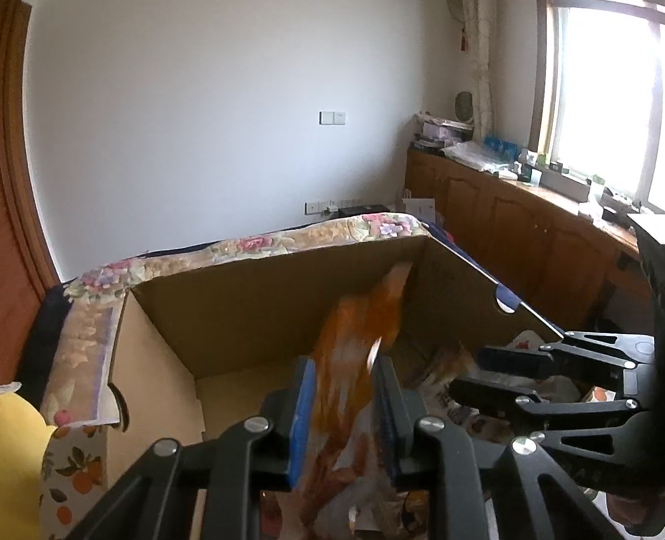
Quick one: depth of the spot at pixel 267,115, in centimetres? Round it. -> Approximately 159 centimetres.
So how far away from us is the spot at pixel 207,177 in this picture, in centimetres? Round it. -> It's roughly 164 centimetres from the lens.
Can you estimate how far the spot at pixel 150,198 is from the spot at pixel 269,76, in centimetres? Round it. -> Around 98 centimetres, point to point.
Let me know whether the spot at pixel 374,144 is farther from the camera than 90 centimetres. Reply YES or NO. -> YES
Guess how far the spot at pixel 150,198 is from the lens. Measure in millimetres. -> Roughly 1542 millimetres from the viewpoint.
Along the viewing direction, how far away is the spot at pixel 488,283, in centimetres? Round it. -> That's 25 centimetres.
